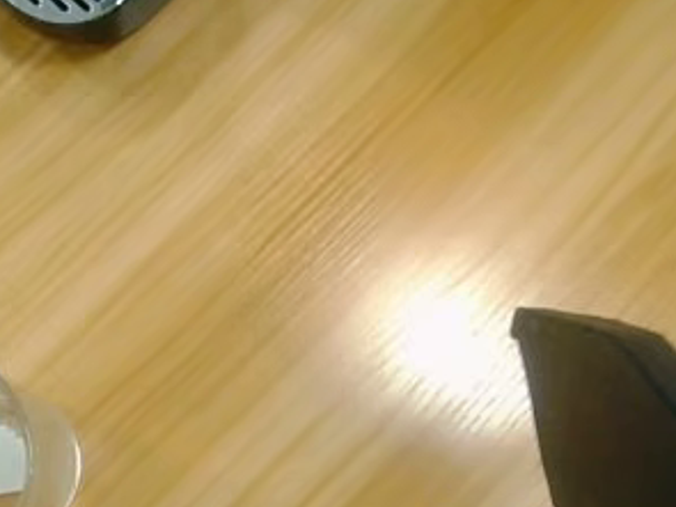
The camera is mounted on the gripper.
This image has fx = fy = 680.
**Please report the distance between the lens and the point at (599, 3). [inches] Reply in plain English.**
Seen from the camera, the point at (599, 3) lies at a depth of 13.9 in.

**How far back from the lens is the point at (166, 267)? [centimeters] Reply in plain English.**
The range from the camera to the point at (166, 267) is 28.2 cm.

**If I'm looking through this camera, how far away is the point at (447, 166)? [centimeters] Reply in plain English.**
The point at (447, 166) lies at roughly 31.7 cm from the camera.

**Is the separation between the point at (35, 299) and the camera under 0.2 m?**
no

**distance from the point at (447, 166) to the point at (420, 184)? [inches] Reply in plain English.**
The point at (447, 166) and the point at (420, 184) are 0.6 in apart.

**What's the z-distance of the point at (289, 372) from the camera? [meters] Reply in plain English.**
The camera is separated from the point at (289, 372) by 0.278 m.

